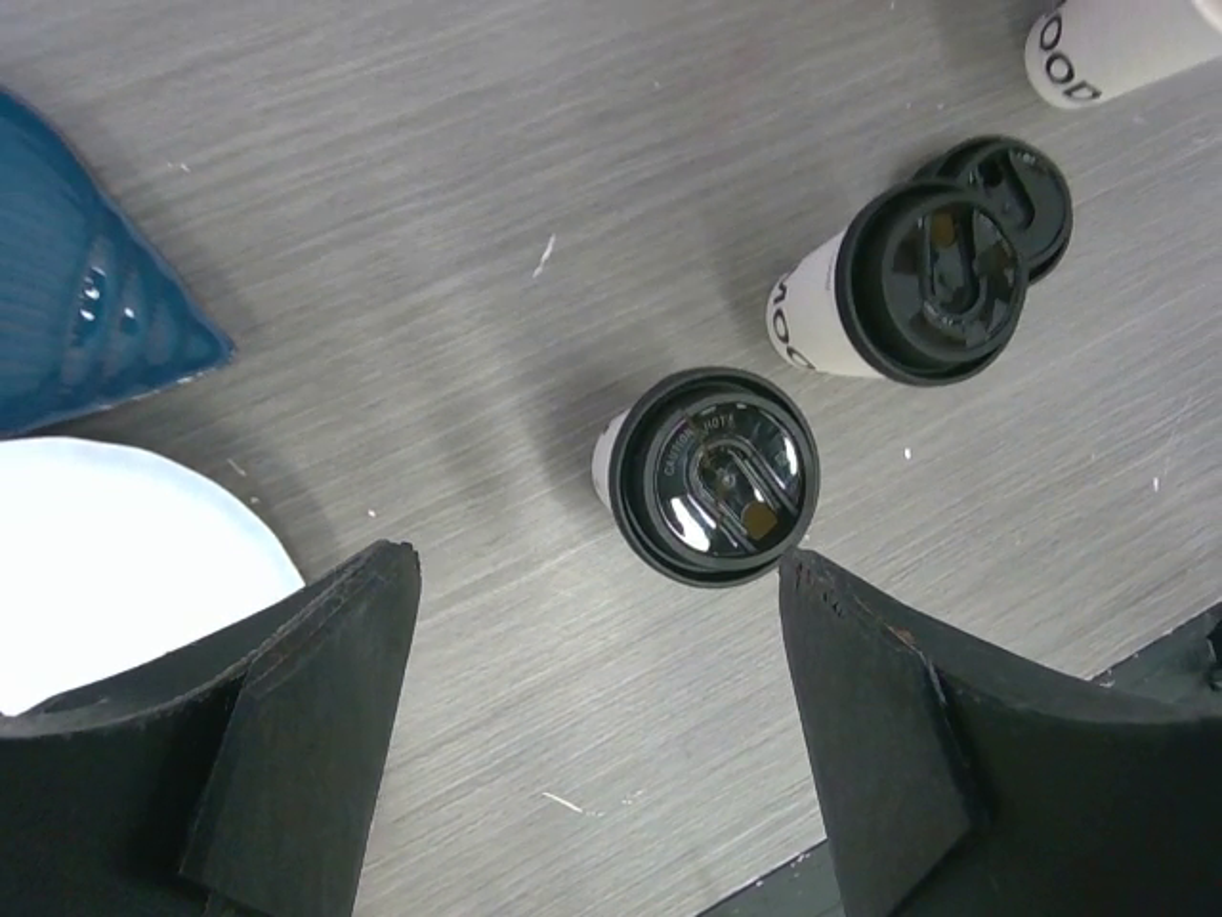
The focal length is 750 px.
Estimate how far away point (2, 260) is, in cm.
32.4
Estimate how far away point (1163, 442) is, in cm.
48.6
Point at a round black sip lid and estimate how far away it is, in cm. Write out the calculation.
Position in the image: (1024, 186)
Edge pixels: (961, 144), (1068, 246)
Size in the image = sqrt((1068 - 961)^2 + (246 - 144)^2) = 148 px
Physical size ≈ 8.0 cm
Distance from the camera = focal length * physical size / size in the image = 750 * 8.0 / 148 = 40.5 cm
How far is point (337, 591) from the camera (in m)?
0.111
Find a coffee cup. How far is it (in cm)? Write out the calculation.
Position in the image: (909, 297)
Edge pixels: (845, 231), (969, 377)
Size in the image = sqrt((969 - 845)^2 + (377 - 231)^2) = 192 px
Physical size ≈ 8.4 cm
Distance from the camera = focal length * physical size / size in the image = 750 * 8.4 / 192 = 32.8 cm
